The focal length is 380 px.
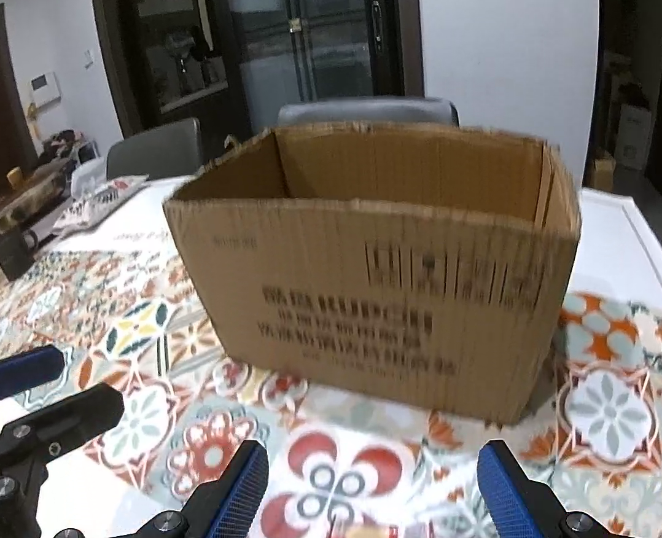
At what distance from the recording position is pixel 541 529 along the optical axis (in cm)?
6.0

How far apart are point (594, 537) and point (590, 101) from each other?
1397 mm

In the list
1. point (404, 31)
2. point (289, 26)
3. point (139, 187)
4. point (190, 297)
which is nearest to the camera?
point (190, 297)

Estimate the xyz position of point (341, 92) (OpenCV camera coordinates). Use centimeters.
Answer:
(2.4, -73.3, 144.5)

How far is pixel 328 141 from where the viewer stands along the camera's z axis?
0.309m

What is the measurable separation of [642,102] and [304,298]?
3.670 m

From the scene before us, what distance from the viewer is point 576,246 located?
133 millimetres

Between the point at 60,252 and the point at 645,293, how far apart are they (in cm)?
96.9

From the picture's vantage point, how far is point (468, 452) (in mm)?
209

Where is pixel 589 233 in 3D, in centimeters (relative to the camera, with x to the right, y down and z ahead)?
(32.4, -6.1, 40.2)

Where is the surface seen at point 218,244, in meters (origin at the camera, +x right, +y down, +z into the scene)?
(-0.067, -0.016, 0.218)

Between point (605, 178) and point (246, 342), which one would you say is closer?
point (246, 342)

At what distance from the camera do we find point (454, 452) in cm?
21.1

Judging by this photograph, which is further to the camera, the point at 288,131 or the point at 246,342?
the point at 288,131

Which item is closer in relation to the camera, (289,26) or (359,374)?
(359,374)

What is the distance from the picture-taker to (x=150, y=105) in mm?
1865

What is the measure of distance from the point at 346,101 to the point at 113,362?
0.602 metres

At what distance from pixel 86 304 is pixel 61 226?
0.392 metres

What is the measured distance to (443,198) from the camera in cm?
29.6

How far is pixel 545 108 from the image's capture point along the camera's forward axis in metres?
1.073

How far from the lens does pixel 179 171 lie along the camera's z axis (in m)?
0.912

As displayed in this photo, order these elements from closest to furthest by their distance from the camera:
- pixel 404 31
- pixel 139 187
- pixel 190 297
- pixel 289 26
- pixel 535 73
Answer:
pixel 190 297
pixel 139 187
pixel 535 73
pixel 404 31
pixel 289 26

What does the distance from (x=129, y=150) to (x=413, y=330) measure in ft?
3.418
